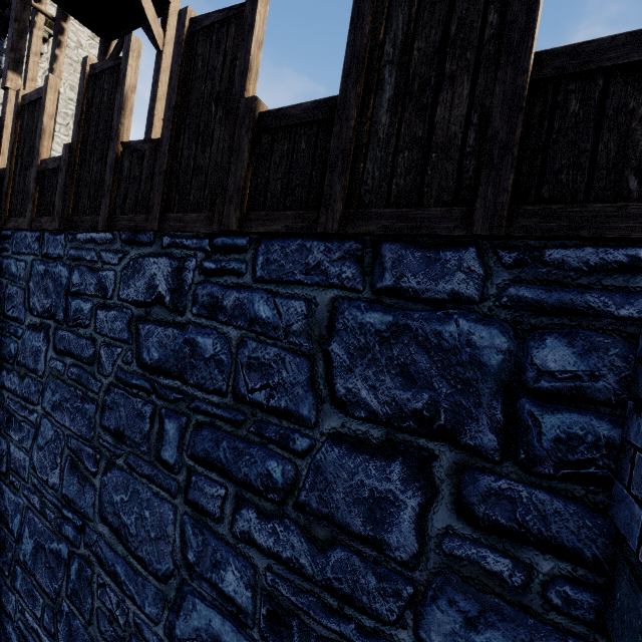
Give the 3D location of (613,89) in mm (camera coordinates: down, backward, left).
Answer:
(-1142, -1585, -1444)

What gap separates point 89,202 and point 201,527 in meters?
3.88

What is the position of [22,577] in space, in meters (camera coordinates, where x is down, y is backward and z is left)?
(3.46, -4.33, 4.03)

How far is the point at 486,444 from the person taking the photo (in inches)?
71.0

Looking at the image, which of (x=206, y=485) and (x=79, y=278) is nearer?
(x=206, y=485)

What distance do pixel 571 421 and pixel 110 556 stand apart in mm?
4408

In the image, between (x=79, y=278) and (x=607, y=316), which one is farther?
(x=79, y=278)

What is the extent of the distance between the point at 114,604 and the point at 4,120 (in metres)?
10.6

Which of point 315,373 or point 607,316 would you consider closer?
point 607,316

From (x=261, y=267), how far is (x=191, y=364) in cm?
116

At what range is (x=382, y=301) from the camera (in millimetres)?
2137

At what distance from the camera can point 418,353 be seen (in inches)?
79.0

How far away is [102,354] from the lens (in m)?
3.70

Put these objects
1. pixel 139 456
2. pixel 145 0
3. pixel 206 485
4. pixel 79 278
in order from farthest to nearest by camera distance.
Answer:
1. pixel 145 0
2. pixel 79 278
3. pixel 139 456
4. pixel 206 485

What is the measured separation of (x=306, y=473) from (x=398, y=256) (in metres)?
1.67

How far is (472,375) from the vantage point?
6.08 ft

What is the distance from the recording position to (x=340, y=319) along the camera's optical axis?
89.7 inches

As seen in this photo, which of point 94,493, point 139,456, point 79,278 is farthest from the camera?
point 79,278

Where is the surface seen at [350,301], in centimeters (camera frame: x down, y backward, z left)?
(-14, -225, -21)

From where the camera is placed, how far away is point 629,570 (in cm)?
136

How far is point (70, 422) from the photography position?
13.0 ft

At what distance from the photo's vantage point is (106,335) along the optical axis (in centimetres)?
368

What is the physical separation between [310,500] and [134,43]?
199 inches
